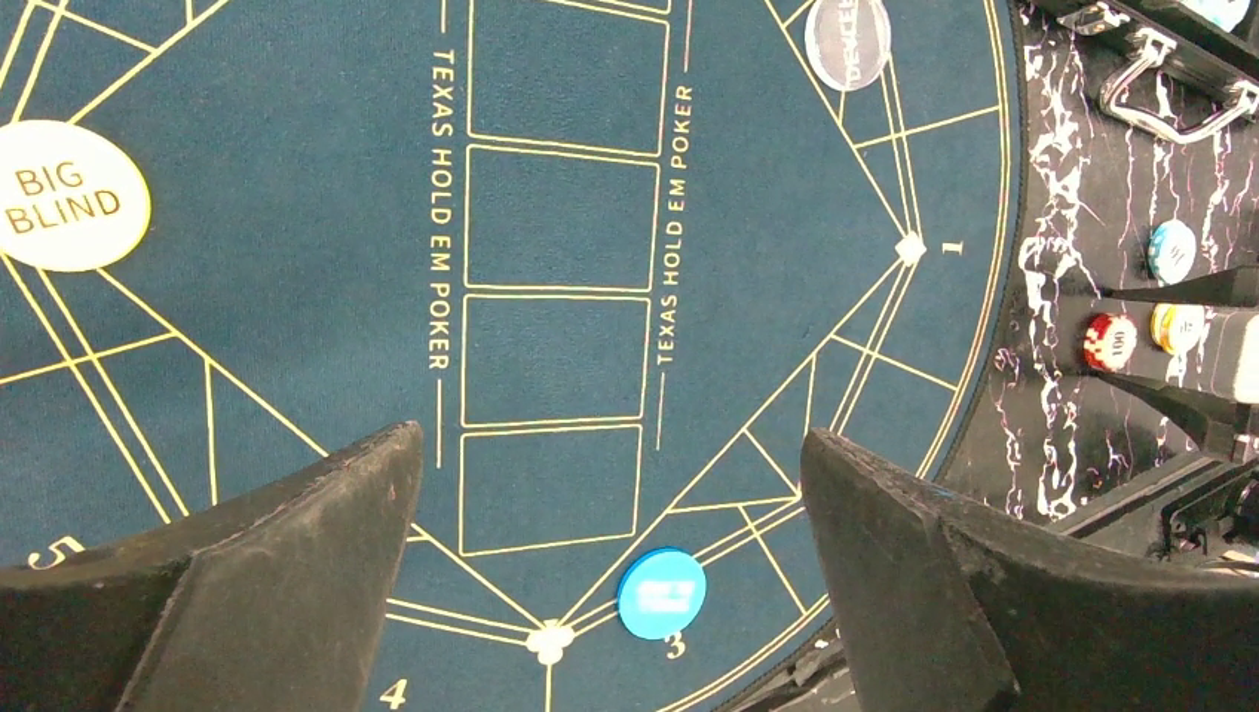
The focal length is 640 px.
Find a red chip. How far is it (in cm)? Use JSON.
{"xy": [1112, 330], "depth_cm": 43.9}
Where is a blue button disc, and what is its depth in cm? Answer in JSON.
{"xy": [662, 589], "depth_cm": 33.9}
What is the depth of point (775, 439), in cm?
35.5
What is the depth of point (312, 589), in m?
0.097
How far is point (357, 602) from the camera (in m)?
0.113
